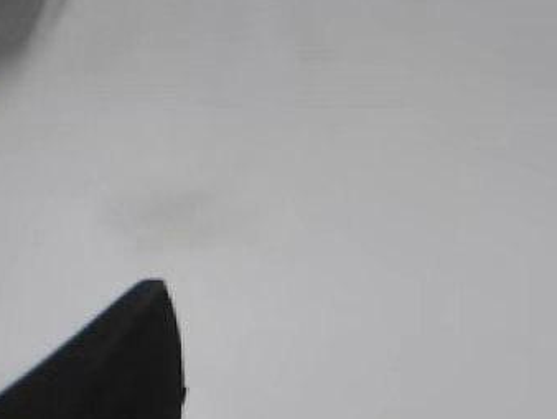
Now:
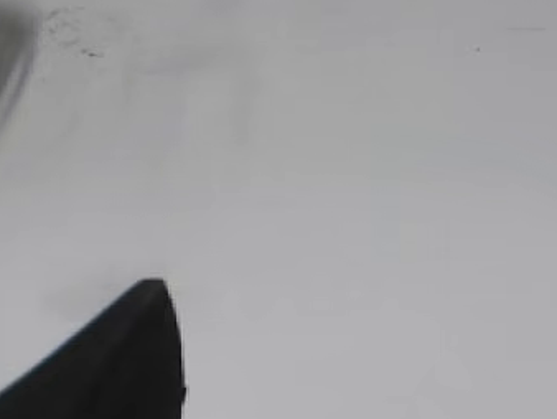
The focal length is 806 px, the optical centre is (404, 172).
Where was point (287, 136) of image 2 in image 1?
[353, 42]
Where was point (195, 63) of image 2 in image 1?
out of view
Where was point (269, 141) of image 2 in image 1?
[333, 47]
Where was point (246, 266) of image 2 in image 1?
[307, 183]
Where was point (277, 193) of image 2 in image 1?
[341, 106]
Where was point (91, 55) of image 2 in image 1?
out of view
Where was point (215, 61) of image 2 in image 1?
out of view
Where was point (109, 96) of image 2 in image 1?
out of view
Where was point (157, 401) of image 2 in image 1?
on the gripper
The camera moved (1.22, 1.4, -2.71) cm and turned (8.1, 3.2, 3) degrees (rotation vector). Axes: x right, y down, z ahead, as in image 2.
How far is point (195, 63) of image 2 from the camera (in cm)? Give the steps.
In image 1: out of view, so can't triangulate
Estimated depth ≈ 46.5 cm
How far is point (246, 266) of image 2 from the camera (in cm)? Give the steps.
In image 1: (307, 183)
Lens distortion: small
With the camera's turn undone = (307, 183) rotated by (-8.1, -3.2, -3) degrees = (263, 305)
Parallax in y = 305 - 266 = 39 px
Pixels from centre = 305 - 172 = 133 px
Depth = (focal length * move down - pixels from centre * move ahead) / parallax = (806 * 1.4 - 133 * (-2.71)) / 39 = (1128.4 - (-360.43)) / 39 = 1488.83 / 39 = 38.2 cm
